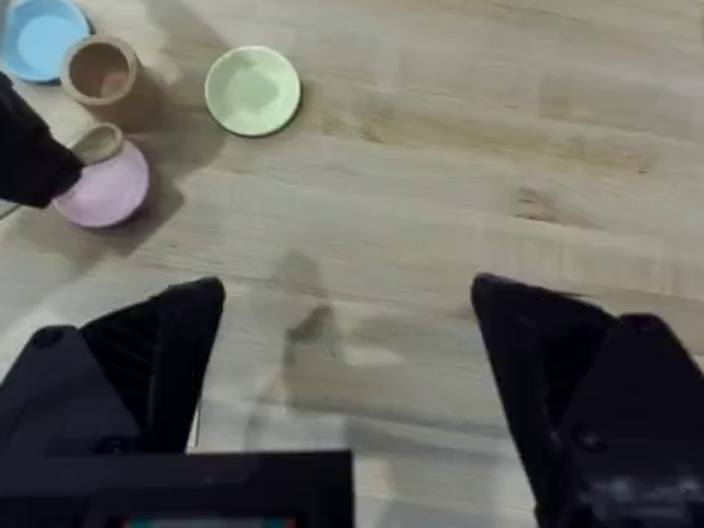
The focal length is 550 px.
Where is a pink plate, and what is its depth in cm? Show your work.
Location: (101, 202)
Edges: (76, 223), (143, 156)
Span in the image = √((143 - 76)² + (223 - 156)²) = 95 px
Physical span ≈ 7.5 cm
Depth = focal length × physical span / span in the image = 550 × 7.5 / 95 = 43.4 cm
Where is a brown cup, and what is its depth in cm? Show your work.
Location: (107, 81)
Edges: (88, 110), (138, 60)
Span in the image = √((138 - 88)² + (110 - 60)²) = 71 px
Physical span ≈ 5.3 cm
Depth = focal length × physical span / span in the image = 550 × 5.3 / 71 = 41.1 cm
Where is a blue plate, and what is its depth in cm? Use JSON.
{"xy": [47, 24], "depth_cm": 47.2}
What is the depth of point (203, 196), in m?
0.456
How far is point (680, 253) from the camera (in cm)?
46.0
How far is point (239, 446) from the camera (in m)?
0.428
